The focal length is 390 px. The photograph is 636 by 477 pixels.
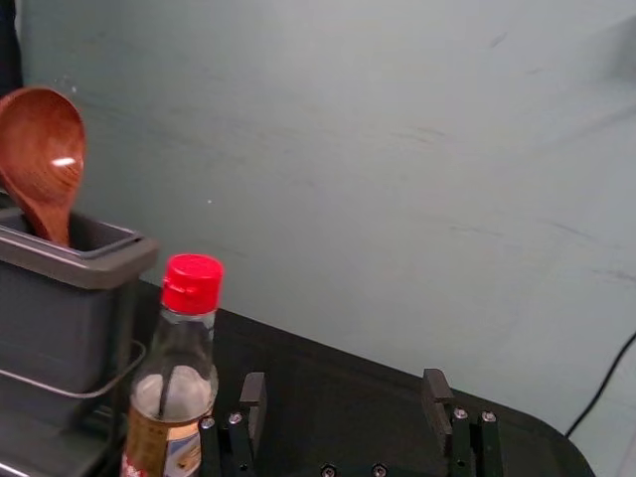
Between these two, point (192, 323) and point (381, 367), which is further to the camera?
point (381, 367)

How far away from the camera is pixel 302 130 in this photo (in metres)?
0.716

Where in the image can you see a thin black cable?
(602, 386)

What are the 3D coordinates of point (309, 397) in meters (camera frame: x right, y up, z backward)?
(-0.008, -0.159, -0.394)

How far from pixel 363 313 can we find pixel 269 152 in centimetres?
36.5

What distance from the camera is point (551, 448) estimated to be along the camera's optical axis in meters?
0.408

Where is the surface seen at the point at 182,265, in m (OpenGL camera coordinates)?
(-0.070, -0.014, -0.202)

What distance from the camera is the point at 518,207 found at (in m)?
0.676

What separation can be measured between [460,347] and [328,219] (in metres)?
0.361

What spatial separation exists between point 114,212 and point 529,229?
818 millimetres

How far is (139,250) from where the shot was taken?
0.226 metres

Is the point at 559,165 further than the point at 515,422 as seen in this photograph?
Yes

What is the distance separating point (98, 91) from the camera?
2.524ft

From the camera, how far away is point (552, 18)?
59.6cm

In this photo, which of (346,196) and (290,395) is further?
(346,196)

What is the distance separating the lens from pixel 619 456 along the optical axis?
75.6cm

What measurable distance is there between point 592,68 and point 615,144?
12.6cm

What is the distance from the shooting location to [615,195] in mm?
640
